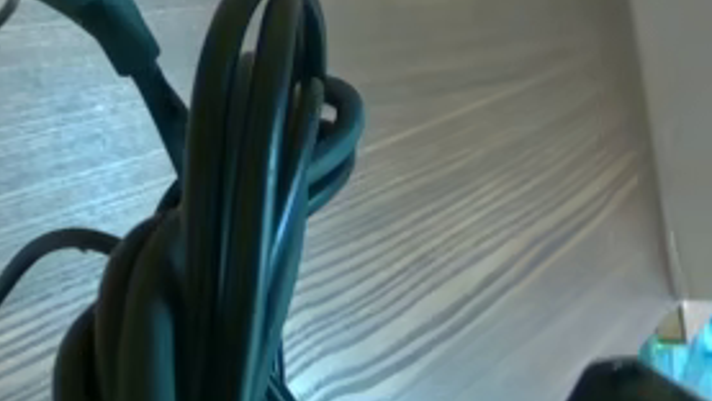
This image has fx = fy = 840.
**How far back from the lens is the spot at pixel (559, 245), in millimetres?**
716

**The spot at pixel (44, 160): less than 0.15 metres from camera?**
no

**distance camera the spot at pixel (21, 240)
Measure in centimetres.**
31.4

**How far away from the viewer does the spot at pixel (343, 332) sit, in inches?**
19.0

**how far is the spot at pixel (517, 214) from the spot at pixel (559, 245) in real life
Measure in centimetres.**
7.4

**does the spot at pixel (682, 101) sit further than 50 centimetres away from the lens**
yes

